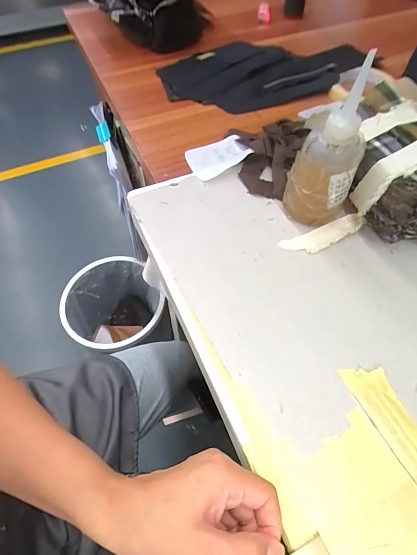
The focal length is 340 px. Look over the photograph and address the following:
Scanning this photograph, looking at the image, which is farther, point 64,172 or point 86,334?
point 64,172

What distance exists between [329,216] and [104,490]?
1.091ft

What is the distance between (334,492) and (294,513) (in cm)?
3.4

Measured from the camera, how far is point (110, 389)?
493 mm

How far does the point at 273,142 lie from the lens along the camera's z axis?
0.444 metres

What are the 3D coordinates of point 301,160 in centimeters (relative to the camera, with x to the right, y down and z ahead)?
(9.7, -12.1, 35.1)

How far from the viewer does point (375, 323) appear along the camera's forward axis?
326 millimetres

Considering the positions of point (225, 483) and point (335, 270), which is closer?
point (225, 483)

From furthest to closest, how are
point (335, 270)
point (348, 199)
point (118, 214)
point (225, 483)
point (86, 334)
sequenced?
point (118, 214) > point (86, 334) > point (348, 199) > point (335, 270) > point (225, 483)

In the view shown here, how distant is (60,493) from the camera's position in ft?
0.734

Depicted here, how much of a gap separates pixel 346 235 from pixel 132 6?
1.824 ft

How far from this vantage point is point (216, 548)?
206 mm

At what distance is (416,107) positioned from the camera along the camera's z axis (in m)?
0.361

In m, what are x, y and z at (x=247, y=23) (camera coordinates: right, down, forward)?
(0.078, -0.509, 0.679)

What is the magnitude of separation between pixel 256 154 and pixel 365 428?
33.1cm

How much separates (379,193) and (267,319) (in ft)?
0.565

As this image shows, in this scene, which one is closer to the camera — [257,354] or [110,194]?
[257,354]

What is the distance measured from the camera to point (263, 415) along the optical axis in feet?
0.917

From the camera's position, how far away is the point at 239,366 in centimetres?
29.9

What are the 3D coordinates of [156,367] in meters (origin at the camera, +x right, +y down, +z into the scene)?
(-0.086, 0.147, 0.557)

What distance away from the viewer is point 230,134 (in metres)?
0.481

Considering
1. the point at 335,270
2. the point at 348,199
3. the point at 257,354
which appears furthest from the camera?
the point at 348,199

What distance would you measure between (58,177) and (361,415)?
1481 mm
